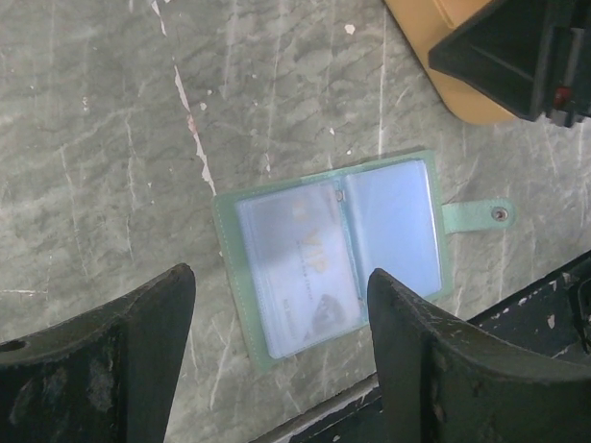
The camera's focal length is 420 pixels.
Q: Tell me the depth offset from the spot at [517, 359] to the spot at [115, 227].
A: 0.14 m
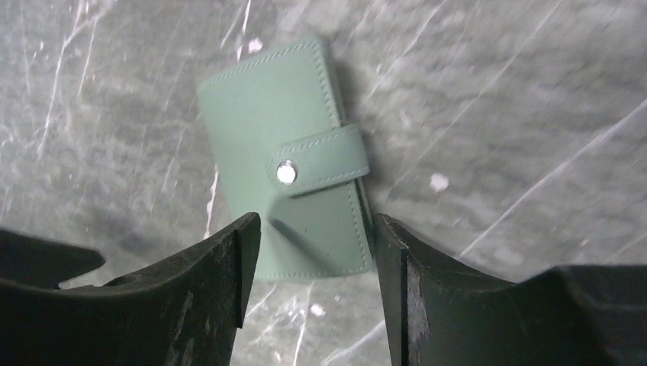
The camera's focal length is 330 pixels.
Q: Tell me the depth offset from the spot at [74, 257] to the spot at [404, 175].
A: -0.06 m
